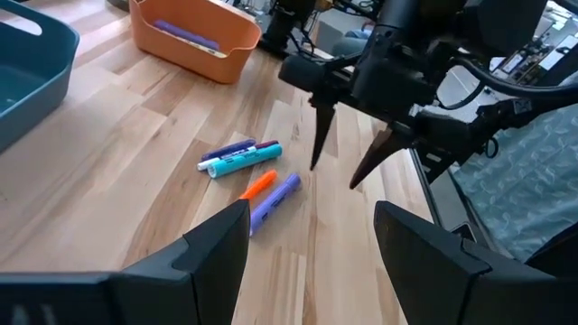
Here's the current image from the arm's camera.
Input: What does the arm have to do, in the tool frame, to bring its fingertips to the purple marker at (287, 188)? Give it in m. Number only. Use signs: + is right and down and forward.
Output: -0.015, 0.102, 0.251
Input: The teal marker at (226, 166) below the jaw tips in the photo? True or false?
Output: False.
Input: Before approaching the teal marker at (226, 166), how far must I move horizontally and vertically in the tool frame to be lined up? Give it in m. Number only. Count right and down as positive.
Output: -0.090, 0.069
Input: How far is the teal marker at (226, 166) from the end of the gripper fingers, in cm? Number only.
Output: 26.7
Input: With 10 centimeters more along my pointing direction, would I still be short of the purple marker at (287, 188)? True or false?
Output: True.
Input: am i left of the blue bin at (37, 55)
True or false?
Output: False.
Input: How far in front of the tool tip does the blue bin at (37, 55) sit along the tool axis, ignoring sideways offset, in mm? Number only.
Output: 254
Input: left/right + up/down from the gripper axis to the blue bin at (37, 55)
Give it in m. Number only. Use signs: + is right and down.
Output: -0.299, -0.060
